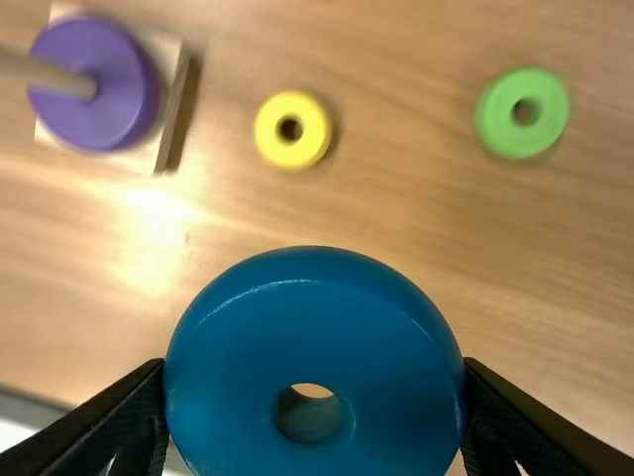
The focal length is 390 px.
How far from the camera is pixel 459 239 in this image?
0.261 metres

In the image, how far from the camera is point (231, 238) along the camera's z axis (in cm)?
27.3

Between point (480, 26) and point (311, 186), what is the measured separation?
5.67 inches

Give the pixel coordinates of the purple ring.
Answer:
(117,119)

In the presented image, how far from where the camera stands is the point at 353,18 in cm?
23.8

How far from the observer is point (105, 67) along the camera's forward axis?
0.709ft

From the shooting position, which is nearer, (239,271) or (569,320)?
(239,271)

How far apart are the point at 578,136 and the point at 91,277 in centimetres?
35.1

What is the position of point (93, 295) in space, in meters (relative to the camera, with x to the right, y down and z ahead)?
(-0.165, 0.042, 0.290)

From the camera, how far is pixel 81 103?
0.221m

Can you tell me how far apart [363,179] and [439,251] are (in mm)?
72

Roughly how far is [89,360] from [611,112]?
1.341 ft

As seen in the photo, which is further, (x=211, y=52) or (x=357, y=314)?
(x=211, y=52)

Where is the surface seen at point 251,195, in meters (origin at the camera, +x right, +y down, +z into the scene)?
(-0.041, -0.030, 0.266)

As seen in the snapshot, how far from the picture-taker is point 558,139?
0.799 ft

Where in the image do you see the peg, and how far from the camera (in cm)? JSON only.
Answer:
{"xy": [40, 73], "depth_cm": 18.1}

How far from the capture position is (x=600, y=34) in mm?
230

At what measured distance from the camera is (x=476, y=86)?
0.241m

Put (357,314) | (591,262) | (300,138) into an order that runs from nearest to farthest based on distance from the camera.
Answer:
(357,314)
(300,138)
(591,262)
